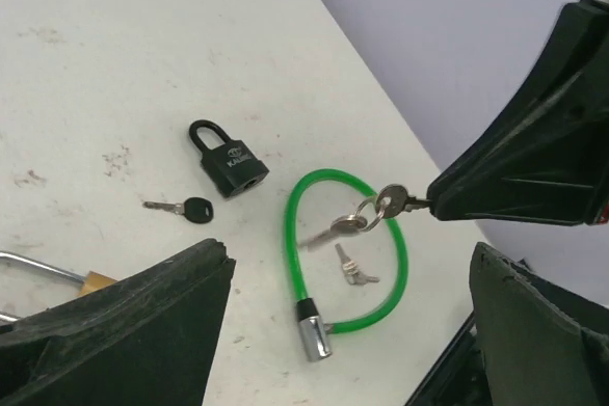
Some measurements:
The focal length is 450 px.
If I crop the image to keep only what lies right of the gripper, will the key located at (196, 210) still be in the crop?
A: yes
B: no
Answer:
B: no
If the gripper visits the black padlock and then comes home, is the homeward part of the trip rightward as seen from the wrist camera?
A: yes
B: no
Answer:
A: yes
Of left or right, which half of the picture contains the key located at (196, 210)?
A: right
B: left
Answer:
B: left
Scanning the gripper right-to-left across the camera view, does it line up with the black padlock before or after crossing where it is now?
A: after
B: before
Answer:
A: after
